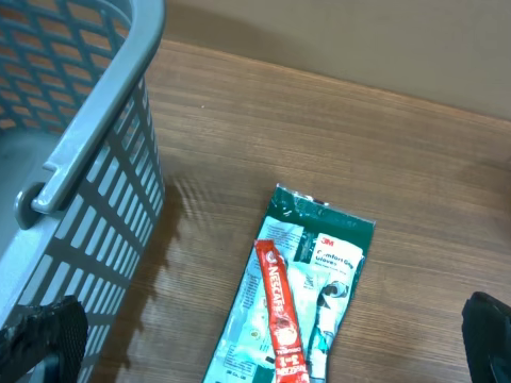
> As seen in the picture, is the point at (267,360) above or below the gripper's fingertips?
In the picture, the point at (267,360) is below the gripper's fingertips.
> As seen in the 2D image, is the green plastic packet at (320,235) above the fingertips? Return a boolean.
True.
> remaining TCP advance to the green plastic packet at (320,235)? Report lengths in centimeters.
Roughly 29.5 centimeters.
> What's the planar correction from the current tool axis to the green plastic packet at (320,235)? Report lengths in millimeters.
The gripper should go 46 millimeters to the right and 167 millimeters down.
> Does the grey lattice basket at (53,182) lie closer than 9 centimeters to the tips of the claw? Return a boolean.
false
